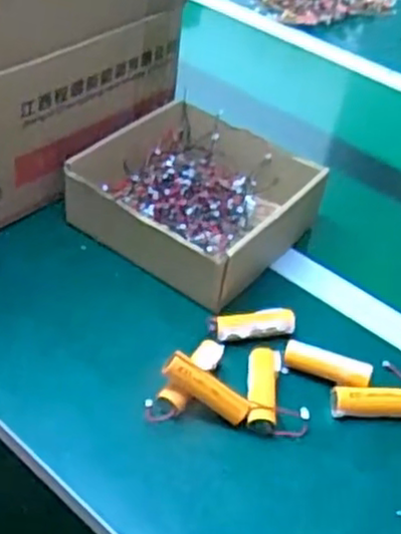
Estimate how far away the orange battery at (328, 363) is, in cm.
57.1
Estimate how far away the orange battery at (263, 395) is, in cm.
55.3
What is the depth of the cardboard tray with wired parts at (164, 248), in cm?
70.5
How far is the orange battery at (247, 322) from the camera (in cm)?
60.2
